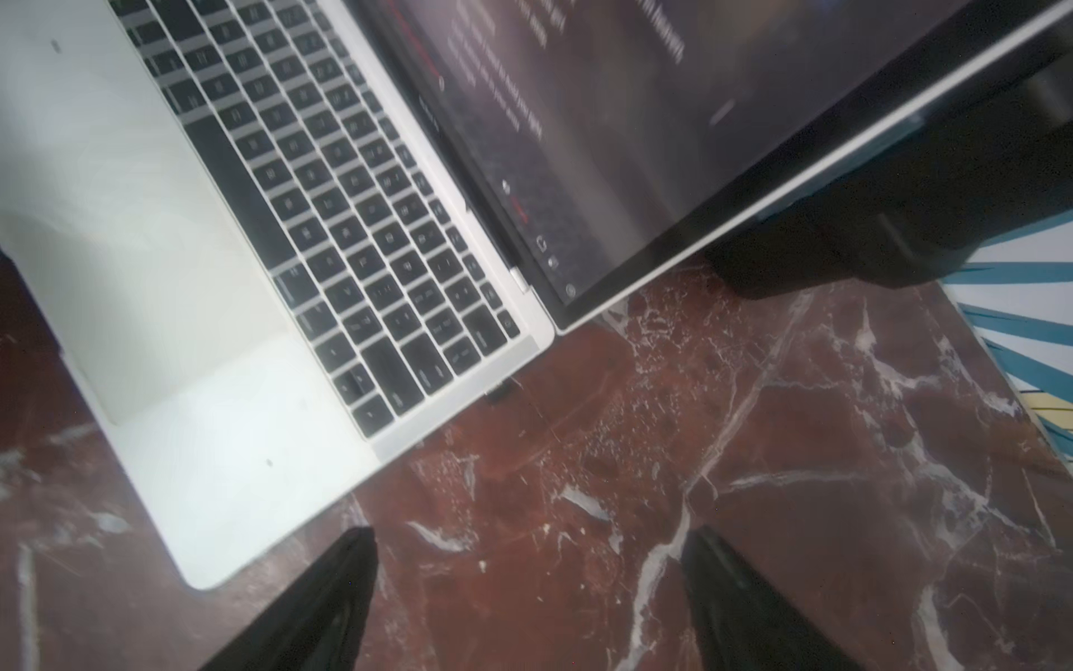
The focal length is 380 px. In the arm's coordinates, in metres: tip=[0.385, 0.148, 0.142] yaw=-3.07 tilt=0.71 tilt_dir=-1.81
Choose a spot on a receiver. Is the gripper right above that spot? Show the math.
Receiver: at (499, 391)
Going straight down, the gripper lands at: (472, 472)
Error right in the image ≈ 0.014 m
Error up in the image ≈ 0.043 m
Image right, in the arm's axes = (cos(yaw), sin(yaw)) = (cos(-3.07), sin(-3.07)) = (-0.997, -0.072)
Image up, in the arm's axes = (-sin(yaw), cos(yaw)) = (0.072, -0.997)
Move = error right × image right + error up × image up = 0.014 × (-0.997, -0.072) + 0.043 × (0.072, -0.997) = (-0.011, -0.044) m
New position = tip + move = (0.385, 0.148) + (-0.011, -0.044) = (0.374, 0.104) m
Length of the move = √((-0.011)² + (-0.044)²) = 0.045 m
Lined up (within 0.02 m)? 0.045 ≥ 0.02, so no
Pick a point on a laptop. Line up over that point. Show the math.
Laptop: at (173, 231)
Going straight down, the gripper lands at: (472, 472)
Error right in the image ≈ -0.162 m
Error up in the image ≈ 0.117 m
Image right, in the arm's axes = (cos(yaw), sin(yaw)) = (cos(-3.07), sin(-3.07)) = (-0.997, -0.072)
Image up, in the arm's axes = (-sin(yaw), cos(yaw)) = (0.072, -0.997)
Move = error right × image right + error up × image up = -0.162 × (-0.997, -0.072) + 0.117 × (0.072, -0.997) = (0.170, -0.105) m
New position = tip + move = (0.385, 0.148) + (0.170, -0.105) = (0.555, 0.043) m
Length of the move = √(0.170² + (-0.105)²) = 0.200 m
Lined up before moving (within 0.02 m)? 0.200 ≥ 0.02, so no
